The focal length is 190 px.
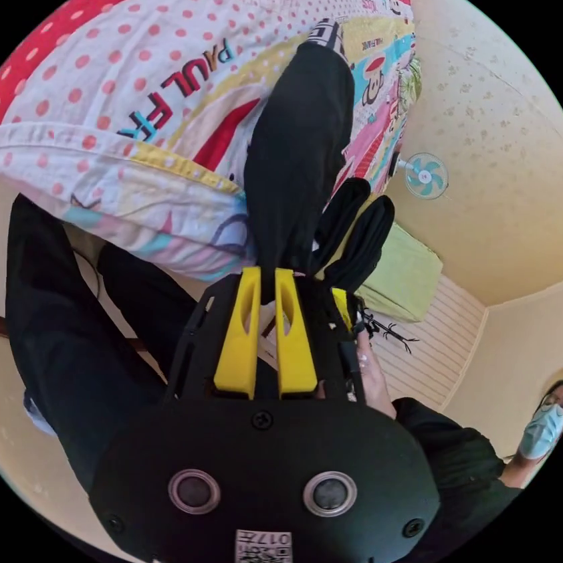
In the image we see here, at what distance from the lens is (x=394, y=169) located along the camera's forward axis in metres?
1.066

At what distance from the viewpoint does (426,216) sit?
151.1 centimetres

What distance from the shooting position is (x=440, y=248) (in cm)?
168.8

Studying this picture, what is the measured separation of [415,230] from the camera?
1780mm

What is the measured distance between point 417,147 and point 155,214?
5.689 ft

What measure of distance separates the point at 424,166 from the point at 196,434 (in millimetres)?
1578

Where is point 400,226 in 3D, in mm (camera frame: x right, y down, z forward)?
(1391, -620, 1888)

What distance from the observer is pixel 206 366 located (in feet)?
0.216

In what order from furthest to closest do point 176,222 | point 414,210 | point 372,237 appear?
point 414,210 > point 372,237 > point 176,222

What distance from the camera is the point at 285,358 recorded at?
0.238 ft

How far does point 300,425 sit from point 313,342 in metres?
0.037

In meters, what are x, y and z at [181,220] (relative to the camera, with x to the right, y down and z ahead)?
(-0.072, -0.043, 0.120)

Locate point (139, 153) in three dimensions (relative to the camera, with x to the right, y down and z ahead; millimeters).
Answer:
(-82, -74, 74)

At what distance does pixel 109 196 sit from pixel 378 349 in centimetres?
237.2

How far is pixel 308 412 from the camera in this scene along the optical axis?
1.97 inches

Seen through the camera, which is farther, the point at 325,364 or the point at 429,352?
the point at 429,352

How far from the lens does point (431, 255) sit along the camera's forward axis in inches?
70.63

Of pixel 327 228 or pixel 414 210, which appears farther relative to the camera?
pixel 414 210

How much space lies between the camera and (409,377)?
1.831 meters

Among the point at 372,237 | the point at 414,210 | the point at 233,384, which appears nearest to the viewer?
the point at 233,384

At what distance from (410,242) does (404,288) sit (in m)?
0.532

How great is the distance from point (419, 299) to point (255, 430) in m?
2.291

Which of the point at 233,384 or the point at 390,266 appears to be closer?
the point at 233,384
